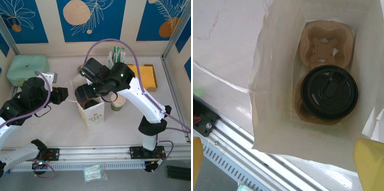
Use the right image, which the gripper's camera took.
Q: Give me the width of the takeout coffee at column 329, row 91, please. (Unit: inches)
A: Around 3.3 in.
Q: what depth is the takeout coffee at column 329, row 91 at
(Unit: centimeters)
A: Around 26.5 cm.
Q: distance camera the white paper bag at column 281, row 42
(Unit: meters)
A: Around 0.251 m.
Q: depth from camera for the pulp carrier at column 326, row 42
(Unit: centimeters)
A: Around 40.0 cm.
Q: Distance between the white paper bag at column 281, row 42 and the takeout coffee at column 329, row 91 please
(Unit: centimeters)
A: Around 10.2 cm.
